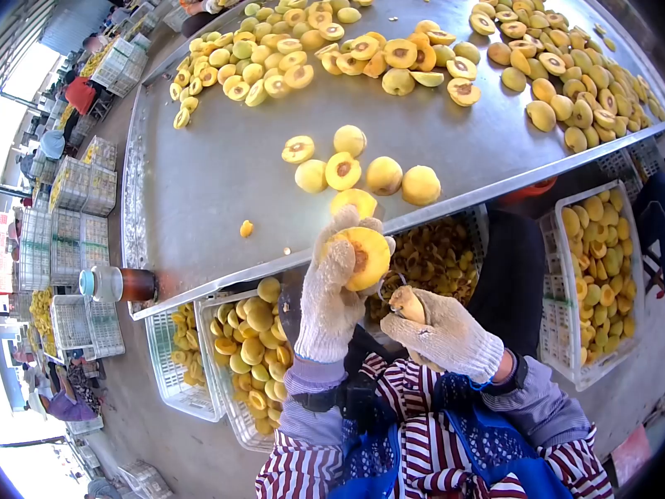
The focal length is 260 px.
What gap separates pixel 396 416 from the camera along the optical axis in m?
0.309

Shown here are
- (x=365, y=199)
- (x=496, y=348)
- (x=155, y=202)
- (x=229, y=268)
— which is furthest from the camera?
(x=155, y=202)

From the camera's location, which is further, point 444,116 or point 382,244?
point 444,116

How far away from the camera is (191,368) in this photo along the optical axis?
905 millimetres

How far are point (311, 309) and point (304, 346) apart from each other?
0.167 ft

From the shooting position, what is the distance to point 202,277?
1.849 ft

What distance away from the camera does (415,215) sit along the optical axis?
0.384 metres

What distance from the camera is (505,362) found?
204mm

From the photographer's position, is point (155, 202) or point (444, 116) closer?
point (444, 116)

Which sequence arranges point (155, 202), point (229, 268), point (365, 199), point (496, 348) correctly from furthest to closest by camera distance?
point (155, 202)
point (229, 268)
point (365, 199)
point (496, 348)

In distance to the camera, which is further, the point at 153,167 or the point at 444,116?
the point at 153,167

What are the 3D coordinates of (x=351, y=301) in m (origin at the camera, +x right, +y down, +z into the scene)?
(0.021, 0.058, 0.283)

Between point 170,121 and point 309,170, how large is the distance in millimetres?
656

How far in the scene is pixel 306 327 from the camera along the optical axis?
26.3 centimetres

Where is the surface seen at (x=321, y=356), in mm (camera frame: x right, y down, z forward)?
(-12, 119, 267)

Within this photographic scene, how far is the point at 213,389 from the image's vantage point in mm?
690

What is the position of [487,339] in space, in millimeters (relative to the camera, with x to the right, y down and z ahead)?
(153, 89, 208)

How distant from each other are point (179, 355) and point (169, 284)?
485 mm

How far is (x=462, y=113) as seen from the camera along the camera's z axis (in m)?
0.409

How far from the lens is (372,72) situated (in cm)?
44.0

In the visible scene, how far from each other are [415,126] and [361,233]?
1.074 ft

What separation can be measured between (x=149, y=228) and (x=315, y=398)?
29.49 inches

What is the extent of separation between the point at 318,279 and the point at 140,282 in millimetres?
655
